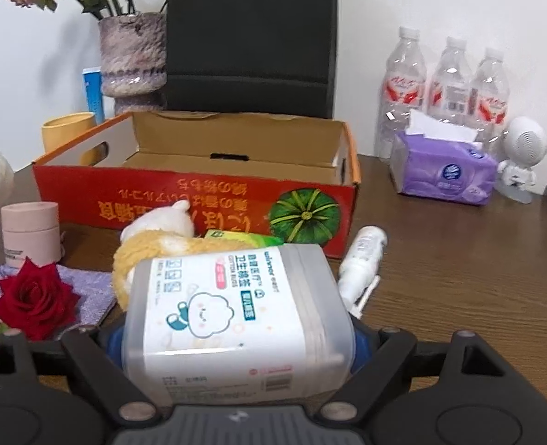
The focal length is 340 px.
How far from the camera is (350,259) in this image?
26.1 centimetres

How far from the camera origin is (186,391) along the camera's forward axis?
0.097 meters

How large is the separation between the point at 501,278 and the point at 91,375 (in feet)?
1.155

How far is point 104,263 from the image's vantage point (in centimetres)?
27.7

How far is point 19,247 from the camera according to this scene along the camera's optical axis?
22.8cm

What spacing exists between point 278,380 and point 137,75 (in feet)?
1.841

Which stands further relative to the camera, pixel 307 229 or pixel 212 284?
pixel 307 229

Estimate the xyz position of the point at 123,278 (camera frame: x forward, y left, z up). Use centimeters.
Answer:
(19.6, 9.2, -3.5)

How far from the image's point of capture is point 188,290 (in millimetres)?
113

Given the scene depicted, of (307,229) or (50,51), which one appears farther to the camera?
(50,51)

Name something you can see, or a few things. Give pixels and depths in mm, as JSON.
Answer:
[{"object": "white spray bottle", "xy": [362, 261], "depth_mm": 258}, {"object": "purple tissue pack", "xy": [442, 173], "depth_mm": 409}, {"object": "red rose", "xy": [36, 300], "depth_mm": 177}, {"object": "purple pouch", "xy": [87, 293], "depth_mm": 233}, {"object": "cotton swab box", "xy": [235, 307], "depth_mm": 110}]

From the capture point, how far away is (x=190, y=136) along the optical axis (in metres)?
0.505

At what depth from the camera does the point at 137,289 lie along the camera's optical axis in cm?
11.3

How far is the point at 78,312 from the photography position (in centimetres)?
21.2

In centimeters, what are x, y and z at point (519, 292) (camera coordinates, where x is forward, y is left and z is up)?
(26.7, -24.3, -6.5)

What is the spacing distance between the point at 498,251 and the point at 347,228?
20.2 centimetres

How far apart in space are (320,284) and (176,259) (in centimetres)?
5.4

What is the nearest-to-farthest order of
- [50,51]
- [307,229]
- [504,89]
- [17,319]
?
[17,319] < [307,229] < [504,89] < [50,51]
